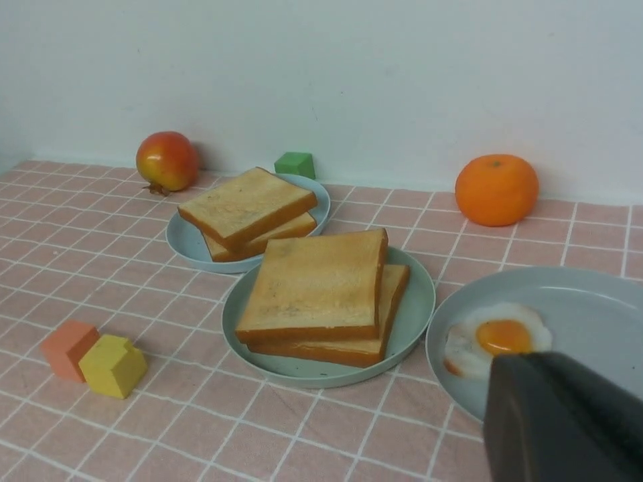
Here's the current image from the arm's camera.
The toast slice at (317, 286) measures 11.2 cm across.
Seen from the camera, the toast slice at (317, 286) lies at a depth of 50.4 cm.
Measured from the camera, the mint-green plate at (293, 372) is 48.7 cm away.
